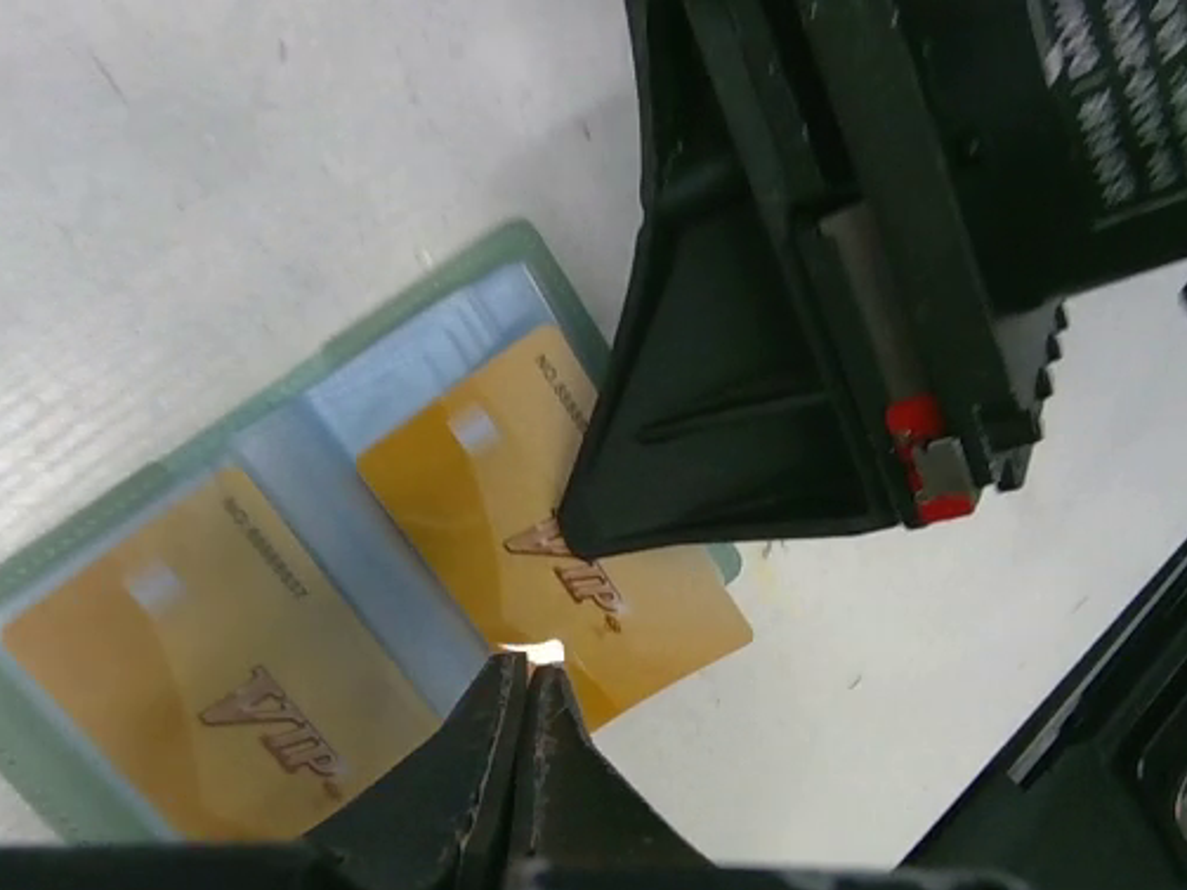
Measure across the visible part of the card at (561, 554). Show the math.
True span ≈ 8.2 cm
Edge pixels: (451, 390), (652, 690)
Span in pixels = √((652 - 451)² + (690 - 390)²) = 361 px
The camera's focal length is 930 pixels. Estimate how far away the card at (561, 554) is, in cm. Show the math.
Depth = focal length × true span / span in pixels = 930 × 8.2 / 361 = 21.1 cm
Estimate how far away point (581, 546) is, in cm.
20.5
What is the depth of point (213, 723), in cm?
18.7
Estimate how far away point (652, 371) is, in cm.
17.6
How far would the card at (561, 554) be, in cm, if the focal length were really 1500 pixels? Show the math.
Depth = focal length × true span / span in pixels = 1500 × 8.2 / 361 = 34.1 cm
